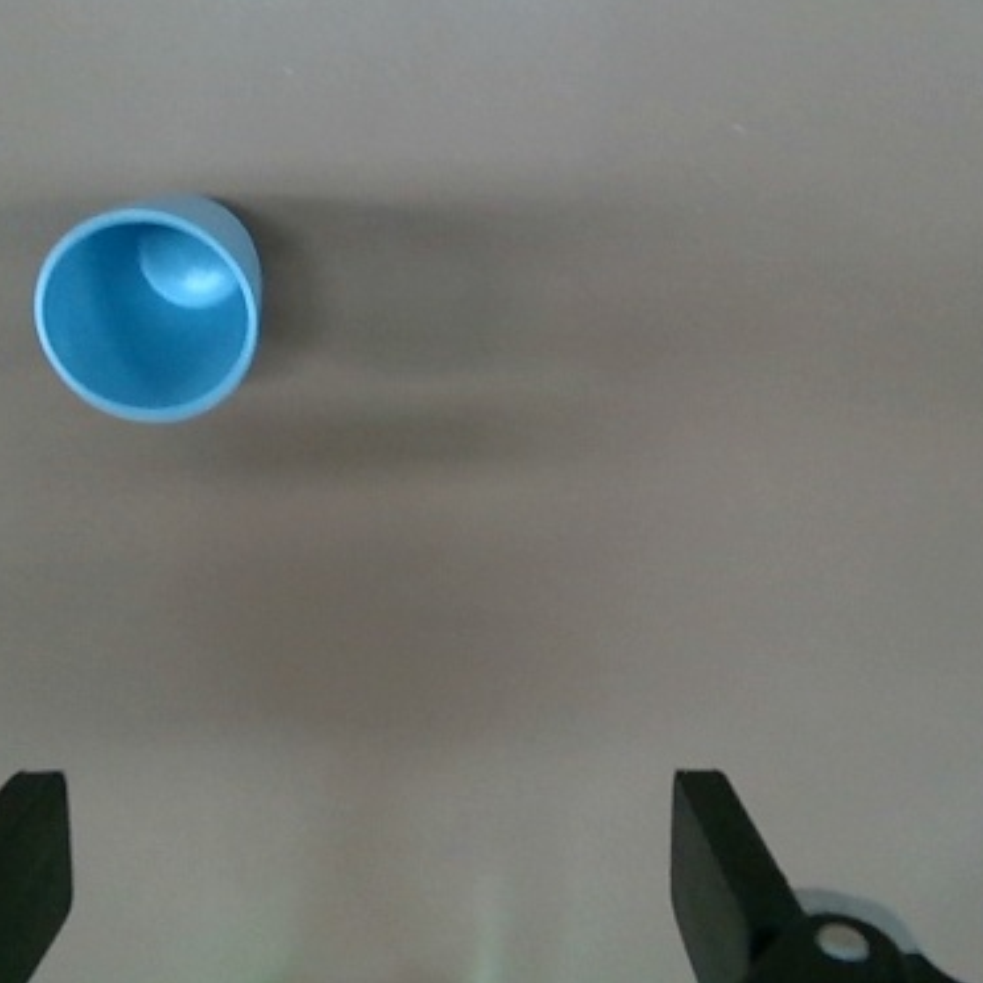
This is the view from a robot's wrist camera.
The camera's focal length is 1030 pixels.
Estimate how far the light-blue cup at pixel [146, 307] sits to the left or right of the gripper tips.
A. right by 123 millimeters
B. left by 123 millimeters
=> B
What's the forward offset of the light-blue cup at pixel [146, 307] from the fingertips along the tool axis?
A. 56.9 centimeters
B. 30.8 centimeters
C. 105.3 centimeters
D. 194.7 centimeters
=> B
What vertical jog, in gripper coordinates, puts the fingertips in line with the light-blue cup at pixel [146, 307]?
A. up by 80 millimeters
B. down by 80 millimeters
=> A
